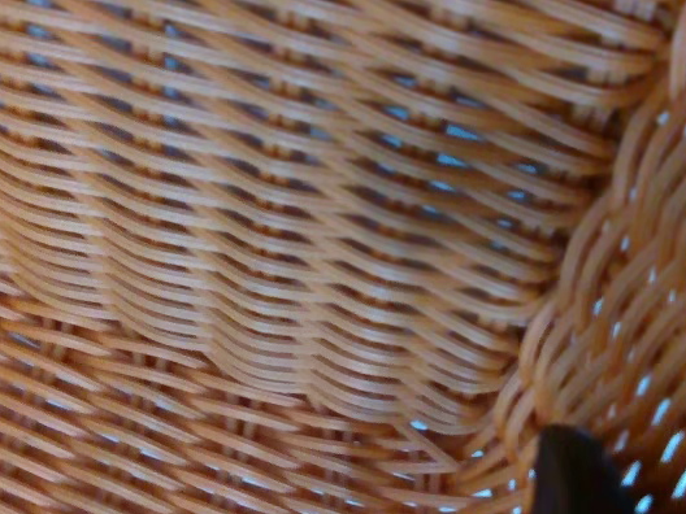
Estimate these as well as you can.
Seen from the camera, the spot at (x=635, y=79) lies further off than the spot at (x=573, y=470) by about 0.022 m.
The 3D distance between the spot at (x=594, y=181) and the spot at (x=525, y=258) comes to 0.024 m.
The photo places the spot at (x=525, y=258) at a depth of 0.157 m.
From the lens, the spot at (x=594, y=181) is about 0.139 m away.
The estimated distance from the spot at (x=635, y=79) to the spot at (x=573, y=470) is 0.064 m.
